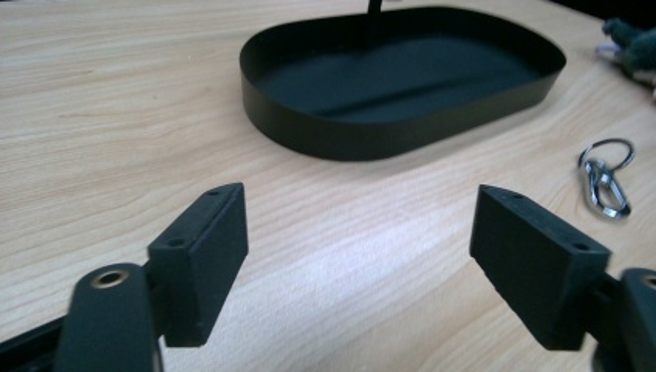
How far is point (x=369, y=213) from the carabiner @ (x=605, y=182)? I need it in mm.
~157 millimetres
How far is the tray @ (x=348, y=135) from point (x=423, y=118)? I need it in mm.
~51 millimetres
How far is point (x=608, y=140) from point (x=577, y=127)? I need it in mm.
~23 millimetres
